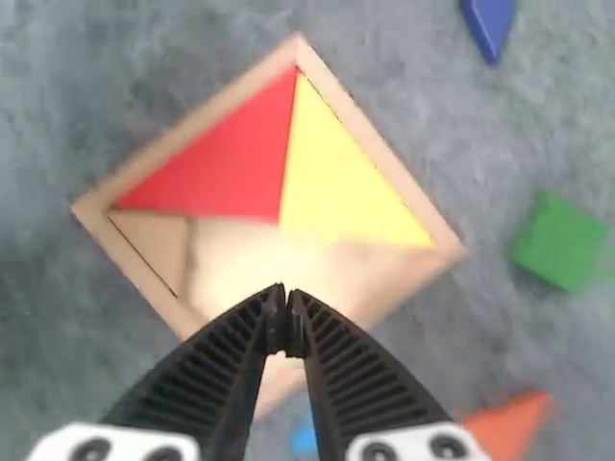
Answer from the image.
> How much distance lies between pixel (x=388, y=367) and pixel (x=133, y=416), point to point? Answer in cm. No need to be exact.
5cm
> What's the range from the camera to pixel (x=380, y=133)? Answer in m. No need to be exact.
I'd say 0.20m.
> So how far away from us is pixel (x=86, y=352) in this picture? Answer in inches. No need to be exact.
I'd estimate 7in.
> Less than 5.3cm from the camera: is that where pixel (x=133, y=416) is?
no
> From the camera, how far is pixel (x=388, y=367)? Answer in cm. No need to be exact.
10cm, roughly.
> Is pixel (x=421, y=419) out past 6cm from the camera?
yes
